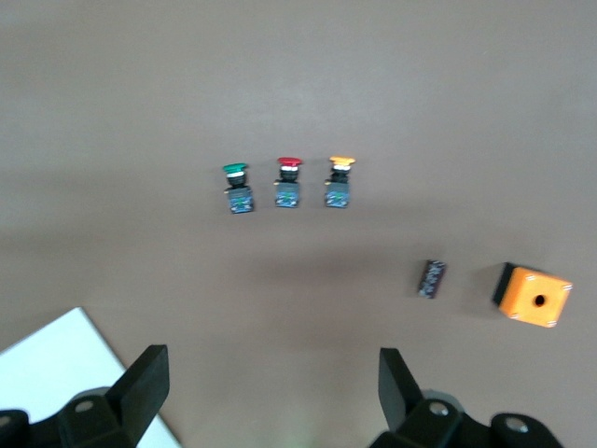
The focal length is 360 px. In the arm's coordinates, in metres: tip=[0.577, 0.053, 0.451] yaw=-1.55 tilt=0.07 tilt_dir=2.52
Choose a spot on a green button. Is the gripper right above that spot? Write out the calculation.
Green button: pixel (237, 187)
Where the gripper would land: (303, 214)
Gap right in the image ≈ -0.106 m
Gap up in the image ≈ 0.048 m
Image right, in the arm's axes = (cos(yaw), sin(yaw)) = (cos(-1.55), sin(-1.55)) = (0.021, -1.000)
Image up, in the arm's axes = (-sin(yaw), cos(yaw)) = (1.000, 0.021)
Move = gap right * image right + gap up * image up = -0.106 * (0.021, -1.000) + 0.048 * (1.000, 0.021) = (0.046, 0.107) m
Goal = tip + move = (0.577, 0.053) + (0.046, 0.107) = (0.623, 0.160) m
Distance to move = sqrt(0.046^2 + 0.107^2) = 0.116 m
Lined up (within 0.02 m)? 0.116 >= 0.02, so no
